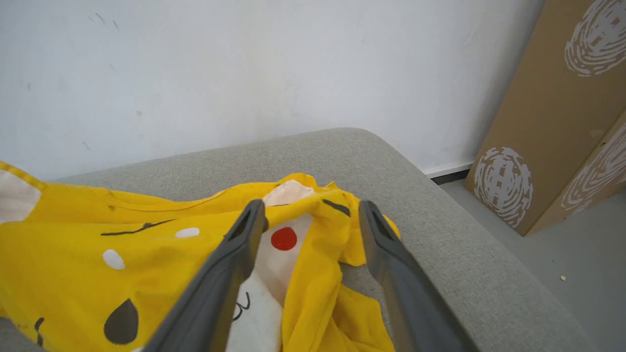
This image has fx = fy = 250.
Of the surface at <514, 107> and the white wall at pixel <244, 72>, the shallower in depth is the white wall at pixel <244, 72>.
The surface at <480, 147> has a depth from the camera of 75.2 cm.
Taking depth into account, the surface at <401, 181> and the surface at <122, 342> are 33.9 cm apart.
